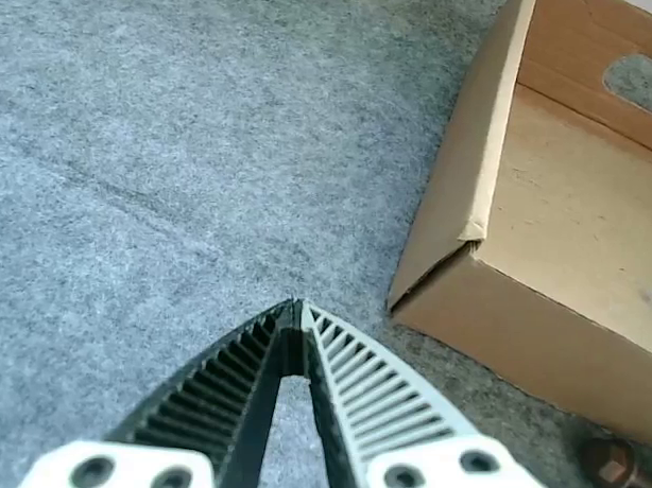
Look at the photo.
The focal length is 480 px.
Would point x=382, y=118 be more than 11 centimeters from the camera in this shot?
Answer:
Yep.
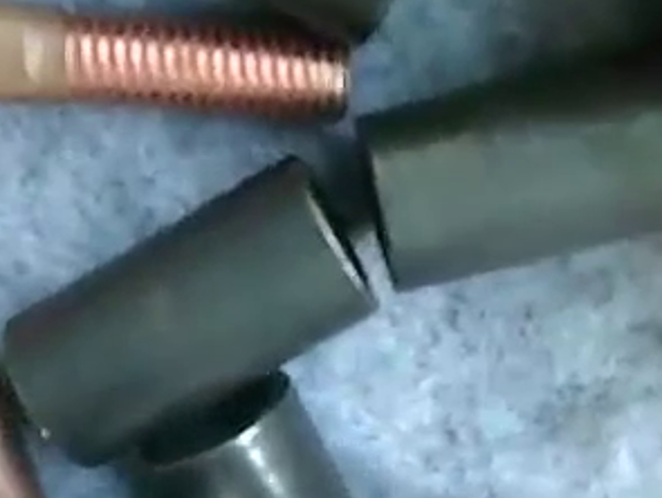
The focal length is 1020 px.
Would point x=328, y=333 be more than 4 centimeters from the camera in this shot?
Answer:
Yep.
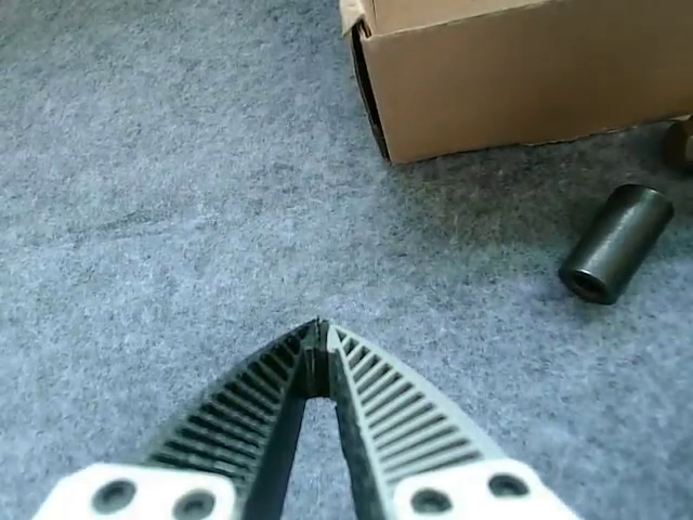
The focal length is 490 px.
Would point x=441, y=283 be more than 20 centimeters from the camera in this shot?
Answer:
Nope.
